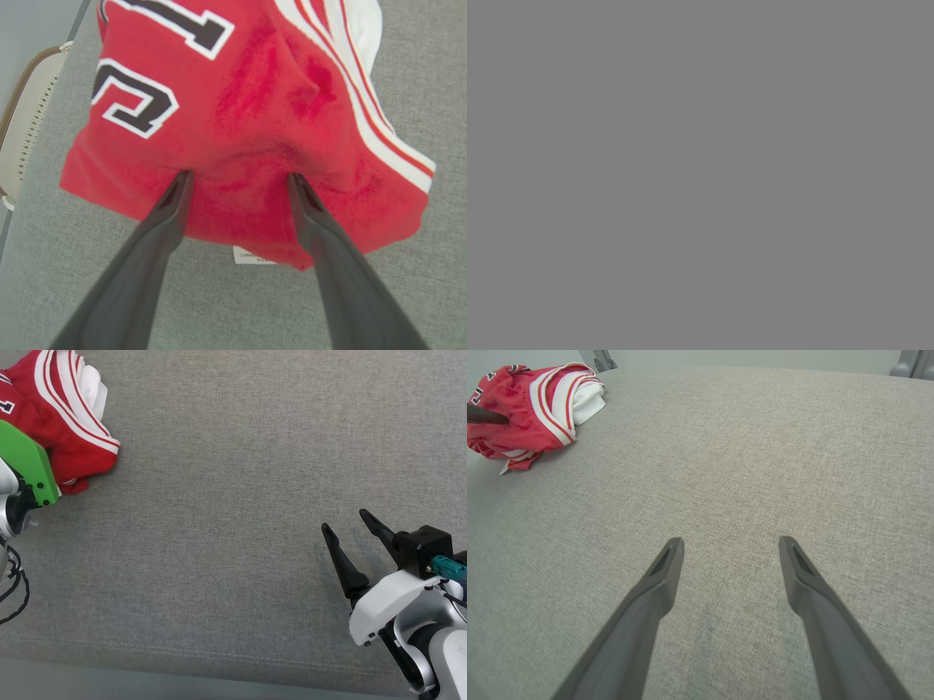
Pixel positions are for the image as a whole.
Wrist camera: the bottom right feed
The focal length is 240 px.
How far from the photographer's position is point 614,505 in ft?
0.77

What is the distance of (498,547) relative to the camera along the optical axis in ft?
0.84

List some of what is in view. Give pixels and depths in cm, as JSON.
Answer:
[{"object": "garment", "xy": [528, 408], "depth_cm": 29.9}]

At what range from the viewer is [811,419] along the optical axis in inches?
9.08

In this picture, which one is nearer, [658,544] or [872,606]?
[872,606]

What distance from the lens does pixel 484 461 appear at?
0.38 meters

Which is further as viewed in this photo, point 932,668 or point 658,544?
point 658,544

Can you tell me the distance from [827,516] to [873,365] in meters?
0.63

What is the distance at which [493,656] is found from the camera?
0.670 ft

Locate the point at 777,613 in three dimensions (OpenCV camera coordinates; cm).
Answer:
(4.7, 5.4, 14.1)

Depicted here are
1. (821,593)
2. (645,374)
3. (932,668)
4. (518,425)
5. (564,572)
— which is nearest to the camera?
(821,593)

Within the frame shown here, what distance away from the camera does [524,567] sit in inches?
9.05

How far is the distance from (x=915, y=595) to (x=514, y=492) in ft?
1.30

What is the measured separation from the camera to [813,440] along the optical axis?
0.21 metres

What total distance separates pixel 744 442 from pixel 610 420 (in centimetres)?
20.3

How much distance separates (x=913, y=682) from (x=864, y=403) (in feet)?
0.82

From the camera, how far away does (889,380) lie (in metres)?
0.26

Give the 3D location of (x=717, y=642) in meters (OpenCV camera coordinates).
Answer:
(0.011, 0.072, 0.145)
